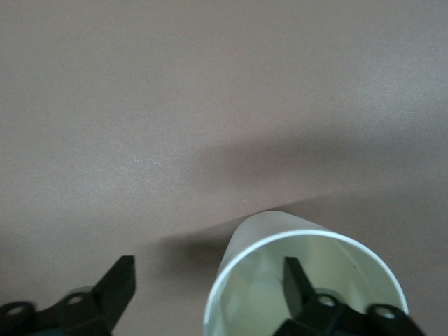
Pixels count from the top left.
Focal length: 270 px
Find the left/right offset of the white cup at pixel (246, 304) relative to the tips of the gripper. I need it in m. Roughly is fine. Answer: 0.02 to the right
